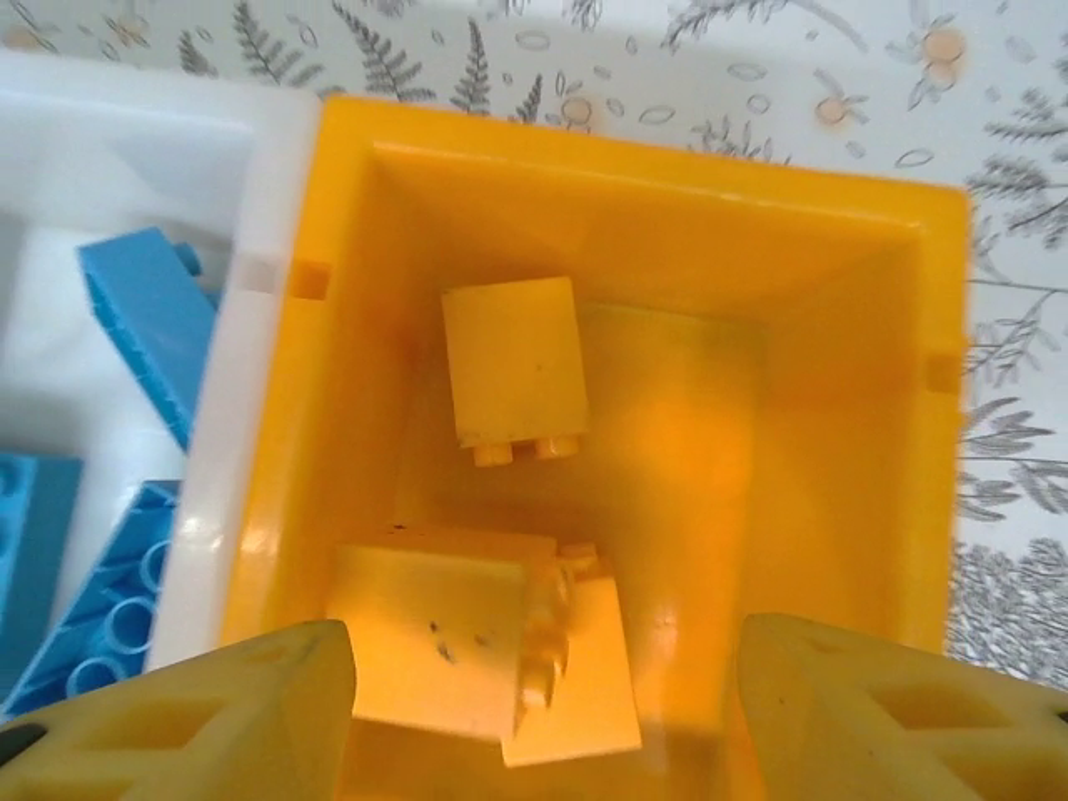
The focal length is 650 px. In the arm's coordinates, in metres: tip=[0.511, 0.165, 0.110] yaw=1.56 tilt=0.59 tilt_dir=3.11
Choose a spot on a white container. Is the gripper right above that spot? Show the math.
White container: pixel (112, 151)
Going straight down, the gripper lands at: (542, 610)
Gap right in the image ≈ -0.084 m
Gap up in the image ≈ 0.090 m
Image right, in the arm's axes = (cos(yaw), sin(yaw)) = (cos(1.56), sin(1.56)) = (0.011, 1.000)
Image up, in the arm's axes = (-sin(yaw), cos(yaw)) = (-1.000, 0.011)
Move = gap right · image right + gap up · image up = -0.084 · (0.011, 1.000) + 0.090 · (-1.000, 0.011) = (-0.091, -0.083) m
Goal = tip + move = (0.511, 0.165) + (-0.091, -0.083) = (0.420, 0.082) m
Length of the move = √((-0.091)² + (-0.083)²) = 0.123 m
Lined up (within 0.02 m)? 0.123 ≥ 0.02, so no
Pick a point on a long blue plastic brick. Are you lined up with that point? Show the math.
Long blue plastic brick: pixel (151, 304)
Going straight down, the gripper lands at: (542, 610)
Gap right in the image ≈ -0.092 m
Gap up in the image ≈ 0.068 m
Image right, in the arm's axes = (cos(yaw), sin(yaw)) = (cos(1.56), sin(1.56)) = (0.011, 1.000)
Image up, in the arm's axes = (-sin(yaw), cos(yaw)) = (-1.000, 0.011)
Move = gap right · image right + gap up · image up = -0.092 · (0.011, 1.000) + 0.068 · (-1.000, 0.011) = (-0.069, -0.091) m
Goal = tip + move = (0.511, 0.165) + (-0.069, -0.091) = (0.442, 0.074) m
Length of the move = √((-0.069)² + (-0.091)²) = 0.114 m
Lined up (within 0.02 m)? 0.114 ≥ 0.02, so no
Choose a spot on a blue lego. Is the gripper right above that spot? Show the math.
Blue lego: pixel (97, 646)
Going straight down, the gripper lands at: (542, 610)
Gap right in the image ≈ -0.108 m
Gap up in the image ≈ -0.014 m
Image right, in the arm's axes = (cos(yaw), sin(yaw)) = (cos(1.56), sin(1.56)) = (0.011, 1.000)
Image up, in the arm's axes = (-sin(yaw), cos(yaw)) = (-1.000, 0.011)
Move = gap right · image right + gap up · image up = -0.108 · (0.011, 1.000) + (-0.014) · (-1.000, 0.011) = (0.013, -0.108) m
Goal = tip + move = (0.511, 0.165) + (0.013, -0.108) = (0.524, 0.057) m
Length of the move = √(0.013² + (-0.108)²) = 0.109 m
Lined up (within 0.02 m)? 0.109 ≥ 0.02, so no
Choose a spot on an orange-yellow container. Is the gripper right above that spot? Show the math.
Orange-yellow container: pixel (773, 326)
Going straight down, the gripper lands at: (542, 610)
Gap right in the image ≈ 0.067 m
Gap up in the image ≈ 0.068 m
Image right, in the arm's axes = (cos(yaw), sin(yaw)) = (cos(1.56), sin(1.56)) = (0.011, 1.000)
Image up, in the arm's axes = (-sin(yaw), cos(yaw)) = (-1.000, 0.011)
Move = gap right · image right + gap up · image up = 0.067 · (0.011, 1.000) + 0.068 · (-1.000, 0.011) = (-0.067, 0.068) m
Goal = tip + move = (0.511, 0.165) + (-0.067, 0.068) = (0.444, 0.233) m
Length of the move = √((-0.067)² + 0.068²) = 0.095 m
Lined up (within 0.02 m)? 0.095 ≥ 0.02, so no
